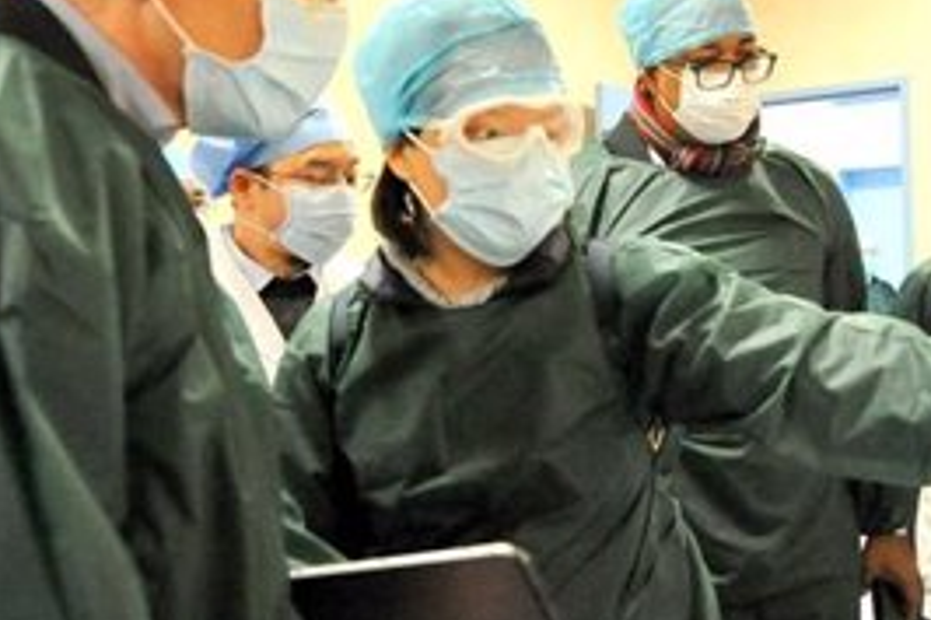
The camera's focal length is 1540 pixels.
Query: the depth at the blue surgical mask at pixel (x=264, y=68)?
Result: Roughly 117.9 centimeters.
